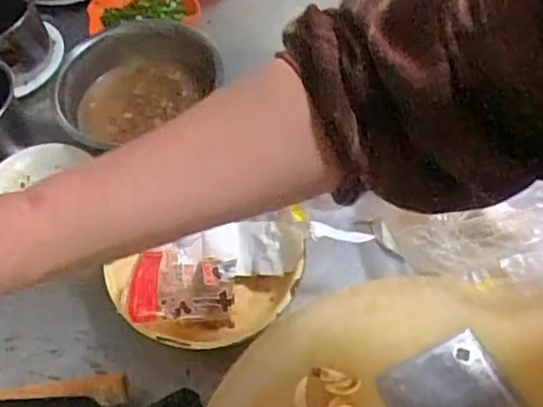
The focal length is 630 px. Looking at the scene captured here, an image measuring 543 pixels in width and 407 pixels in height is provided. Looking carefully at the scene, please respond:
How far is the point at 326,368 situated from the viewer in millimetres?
546

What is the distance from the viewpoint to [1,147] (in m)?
0.732

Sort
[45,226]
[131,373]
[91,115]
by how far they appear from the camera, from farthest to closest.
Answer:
[91,115]
[131,373]
[45,226]

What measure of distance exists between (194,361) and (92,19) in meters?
0.499

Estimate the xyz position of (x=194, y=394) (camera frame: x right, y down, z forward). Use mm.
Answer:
(-73, 177, 594)

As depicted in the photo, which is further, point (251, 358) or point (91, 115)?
point (91, 115)

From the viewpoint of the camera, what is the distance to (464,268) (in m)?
0.585

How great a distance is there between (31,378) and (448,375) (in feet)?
1.259

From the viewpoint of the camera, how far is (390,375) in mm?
545

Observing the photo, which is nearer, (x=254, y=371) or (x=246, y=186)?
(x=246, y=186)

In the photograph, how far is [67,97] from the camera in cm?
73.7

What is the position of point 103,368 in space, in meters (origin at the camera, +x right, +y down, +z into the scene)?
(-0.165, 0.162, 0.619)

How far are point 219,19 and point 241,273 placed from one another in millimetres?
385

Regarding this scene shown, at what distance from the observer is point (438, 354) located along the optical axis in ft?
1.818

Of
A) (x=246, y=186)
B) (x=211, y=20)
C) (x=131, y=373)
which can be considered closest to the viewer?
(x=246, y=186)

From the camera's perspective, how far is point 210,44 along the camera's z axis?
776 millimetres

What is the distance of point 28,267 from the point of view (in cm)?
24.4

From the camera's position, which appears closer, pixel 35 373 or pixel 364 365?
pixel 364 365

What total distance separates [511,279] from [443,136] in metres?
0.304

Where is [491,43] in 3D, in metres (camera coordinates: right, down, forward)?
(0.093, -0.068, 0.273)

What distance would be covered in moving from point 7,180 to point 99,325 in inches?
8.39

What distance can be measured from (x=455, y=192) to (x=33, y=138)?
1.946ft

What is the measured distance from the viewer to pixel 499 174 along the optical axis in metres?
0.321
